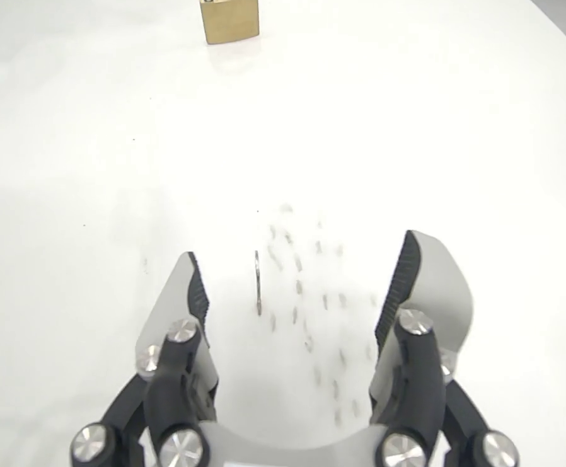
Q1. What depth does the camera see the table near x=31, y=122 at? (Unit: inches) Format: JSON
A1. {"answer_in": 8.5}

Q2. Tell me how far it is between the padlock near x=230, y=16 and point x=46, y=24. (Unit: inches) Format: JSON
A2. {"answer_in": 7.1}

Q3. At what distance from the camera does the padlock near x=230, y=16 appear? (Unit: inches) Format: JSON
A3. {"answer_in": 9.4}

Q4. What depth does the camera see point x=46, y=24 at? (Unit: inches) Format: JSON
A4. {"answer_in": 10.5}

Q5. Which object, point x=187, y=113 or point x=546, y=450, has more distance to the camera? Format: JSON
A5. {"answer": "point x=187, y=113"}

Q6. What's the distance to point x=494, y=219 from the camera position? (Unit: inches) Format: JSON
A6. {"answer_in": 7.6}

